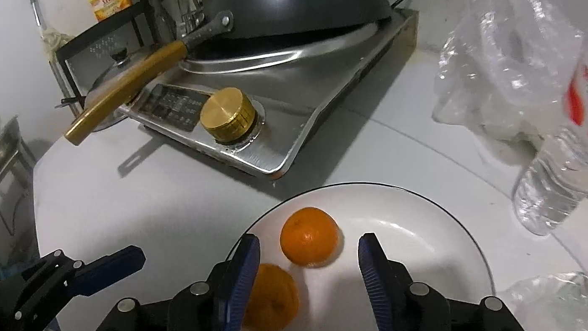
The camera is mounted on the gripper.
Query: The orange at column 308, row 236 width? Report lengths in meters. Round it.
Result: 0.04 m
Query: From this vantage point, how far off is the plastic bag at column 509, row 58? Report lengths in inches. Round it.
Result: 6 in
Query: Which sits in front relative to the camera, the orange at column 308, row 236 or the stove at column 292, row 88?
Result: the orange
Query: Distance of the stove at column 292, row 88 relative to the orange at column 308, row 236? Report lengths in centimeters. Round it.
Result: 12 cm
